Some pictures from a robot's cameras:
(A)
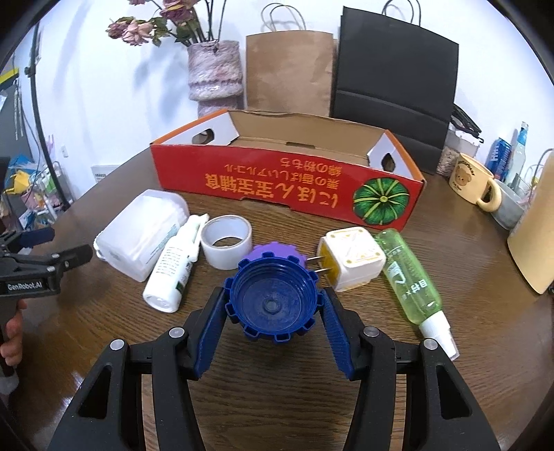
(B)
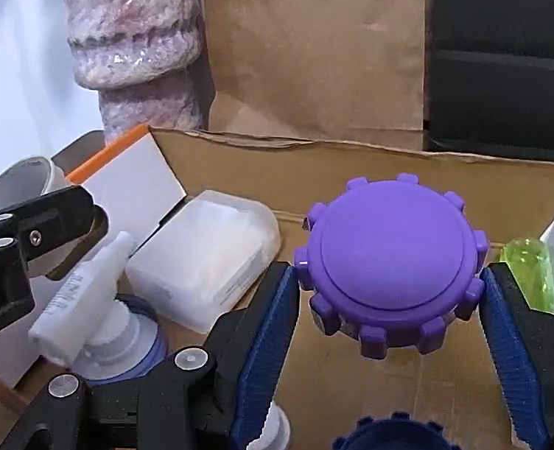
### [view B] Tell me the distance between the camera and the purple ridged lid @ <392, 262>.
roughly 11.3 cm

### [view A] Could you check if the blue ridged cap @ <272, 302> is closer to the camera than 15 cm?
yes

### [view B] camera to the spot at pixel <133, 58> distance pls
roughly 34.8 cm

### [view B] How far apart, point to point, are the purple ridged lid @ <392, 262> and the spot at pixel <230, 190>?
roughly 24.7 cm

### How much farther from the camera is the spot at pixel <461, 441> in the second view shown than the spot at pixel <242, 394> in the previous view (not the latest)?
7.6 cm

